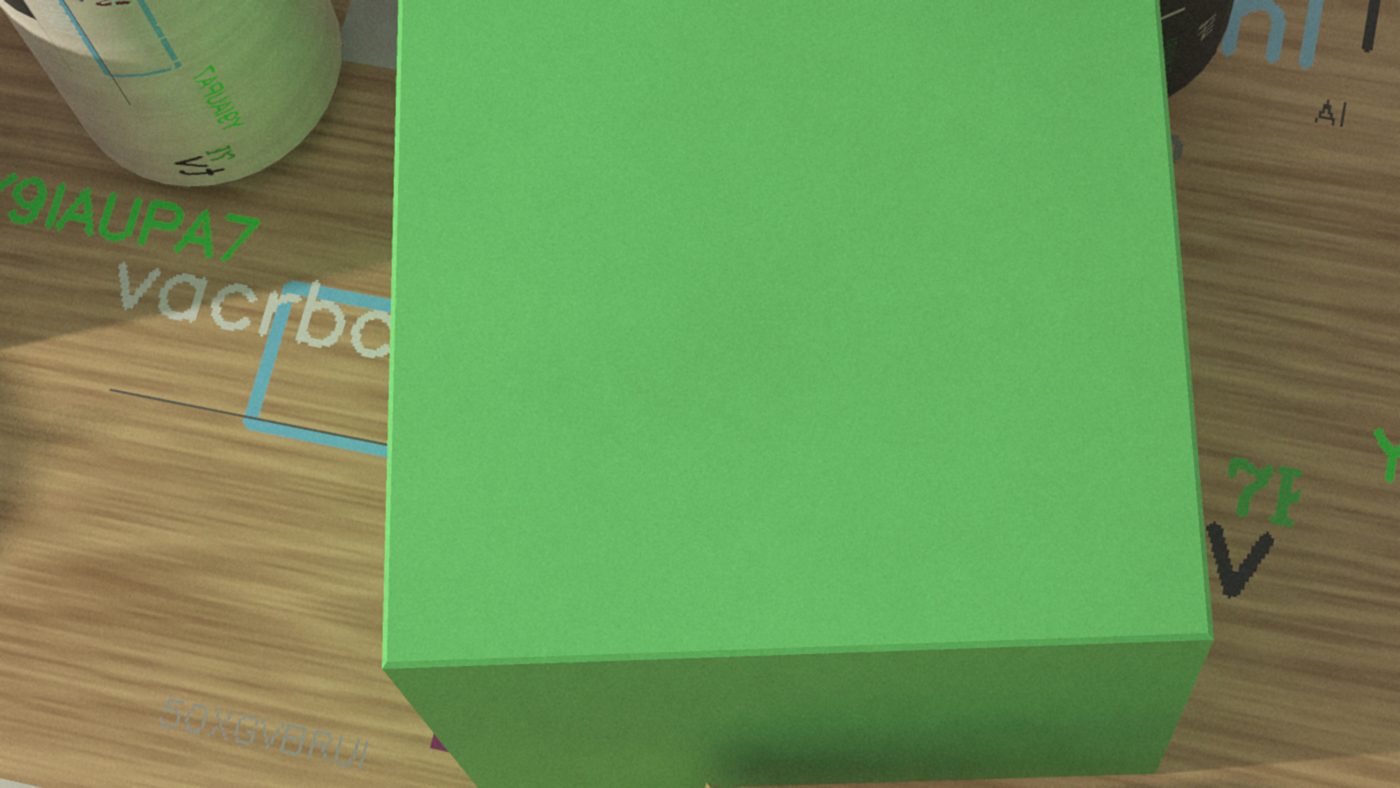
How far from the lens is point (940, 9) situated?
398 millimetres

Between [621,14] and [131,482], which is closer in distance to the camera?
[621,14]

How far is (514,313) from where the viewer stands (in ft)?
1.27

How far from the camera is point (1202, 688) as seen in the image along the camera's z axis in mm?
456

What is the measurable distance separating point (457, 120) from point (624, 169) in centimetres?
2.7

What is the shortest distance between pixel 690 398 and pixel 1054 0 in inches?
3.29

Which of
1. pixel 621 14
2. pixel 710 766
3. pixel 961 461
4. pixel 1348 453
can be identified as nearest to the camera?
pixel 961 461

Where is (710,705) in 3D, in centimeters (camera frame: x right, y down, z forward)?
(0.2, 4.7, 39.6)

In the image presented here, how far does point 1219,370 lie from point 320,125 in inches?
6.97

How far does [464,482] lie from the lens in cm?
37.9

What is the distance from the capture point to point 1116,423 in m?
0.37

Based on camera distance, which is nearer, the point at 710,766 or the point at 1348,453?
the point at 710,766

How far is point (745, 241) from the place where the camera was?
388 mm

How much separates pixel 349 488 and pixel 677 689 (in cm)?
11.6

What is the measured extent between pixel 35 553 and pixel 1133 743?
20.2 centimetres

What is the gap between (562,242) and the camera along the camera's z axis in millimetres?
390

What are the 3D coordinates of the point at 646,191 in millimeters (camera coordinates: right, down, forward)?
(-8, -30, 392)

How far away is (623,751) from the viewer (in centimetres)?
42.6

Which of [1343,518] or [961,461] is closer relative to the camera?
[961,461]

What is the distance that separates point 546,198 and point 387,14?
134 mm

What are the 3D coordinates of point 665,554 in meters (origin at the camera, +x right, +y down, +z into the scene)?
(-0.005, 0.023, 0.373)

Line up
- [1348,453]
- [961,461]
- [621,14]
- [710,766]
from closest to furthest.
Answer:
1. [961,461]
2. [621,14]
3. [710,766]
4. [1348,453]

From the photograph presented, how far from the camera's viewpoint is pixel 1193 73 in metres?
0.49
